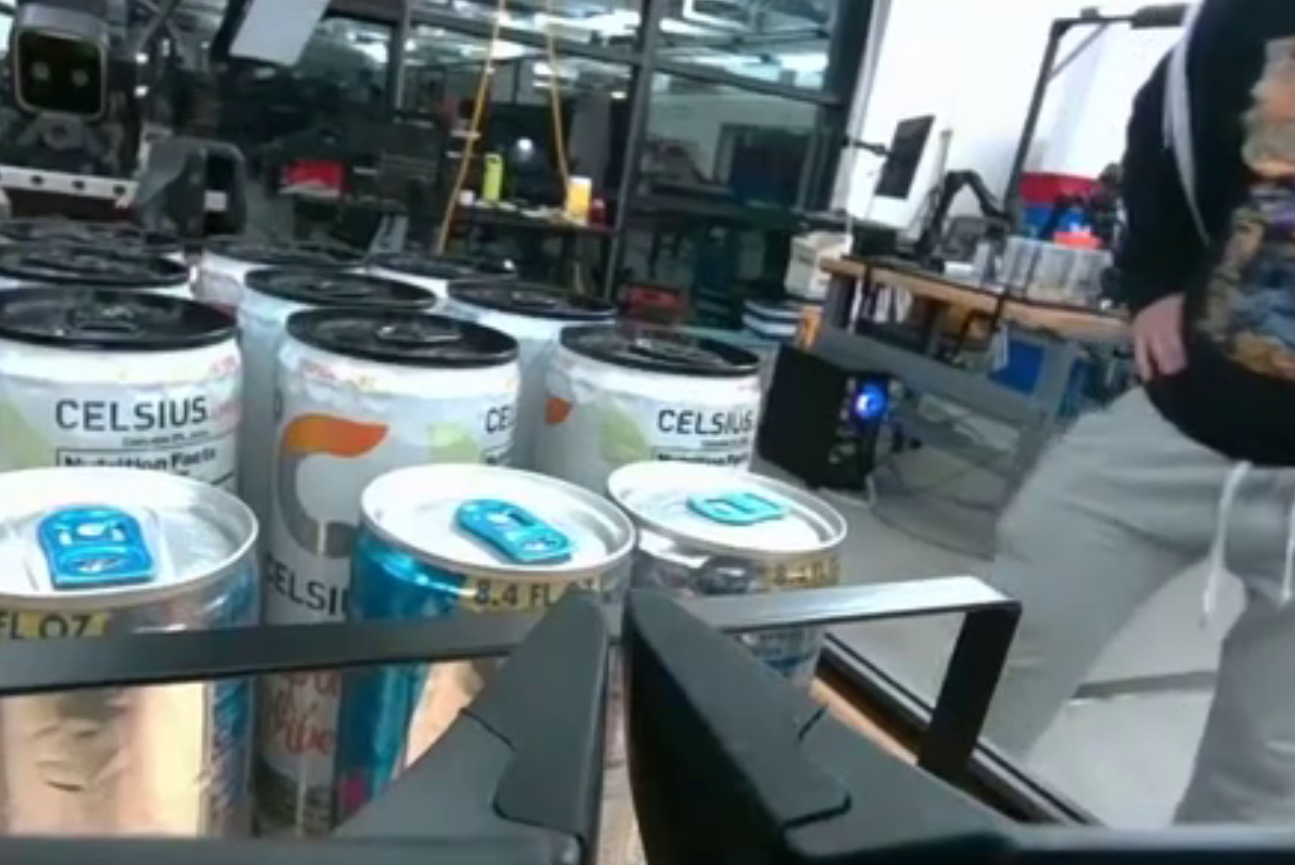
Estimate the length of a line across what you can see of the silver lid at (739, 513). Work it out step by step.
Actual size ≈ 5.2 cm
Edge pixels: (611, 488), (844, 534)
Size in pixels = √((844 − 611)² + (534 − 488)²) = 237 px
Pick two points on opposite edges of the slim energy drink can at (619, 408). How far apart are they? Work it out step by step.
Actual size ≈ 5.0 cm
Edge pixels: (547, 402), (754, 421)
Size in pixels = √((754 − 547)² + (421 − 402)²) = 208 px
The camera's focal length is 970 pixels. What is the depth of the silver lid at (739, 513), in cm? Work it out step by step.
Distance = focal length × actual size ÷ size in pixels = 970 × 5.2 ÷ 237 = 21.3 cm
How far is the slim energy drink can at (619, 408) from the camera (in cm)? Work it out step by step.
Distance = focal length × actual size ÷ size in pixels = 970 × 5.0 ÷ 208 = 23.3 cm
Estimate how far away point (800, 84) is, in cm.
442.3
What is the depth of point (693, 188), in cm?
446.1
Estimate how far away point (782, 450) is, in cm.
371.5
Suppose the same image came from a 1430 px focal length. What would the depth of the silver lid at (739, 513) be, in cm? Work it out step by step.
Distance = focal length × actual size ÷ size in pixels = 1430 × 5.2 ÷ 237 = 31.4 cm
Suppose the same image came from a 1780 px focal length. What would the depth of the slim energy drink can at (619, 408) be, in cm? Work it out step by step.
Distance = focal length × actual size ÷ size in pixels = 1780 × 5.0 ÷ 208 = 42.8 cm
